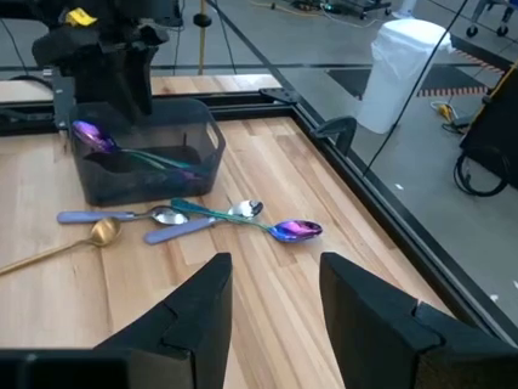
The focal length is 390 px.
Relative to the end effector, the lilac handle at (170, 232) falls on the left.
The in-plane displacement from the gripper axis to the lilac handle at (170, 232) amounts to 11 centimetres left and 16 centimetres down.
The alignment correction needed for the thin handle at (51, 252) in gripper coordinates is 24 centimetres left and 16 centimetres down.
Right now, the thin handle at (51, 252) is 42 centimetres from the gripper tips.
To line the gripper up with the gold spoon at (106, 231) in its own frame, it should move 18 centimetres left and 15 centimetres down.
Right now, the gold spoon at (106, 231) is 41 centimetres from the gripper tips.
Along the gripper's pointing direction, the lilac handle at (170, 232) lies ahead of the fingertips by 36 centimetres.
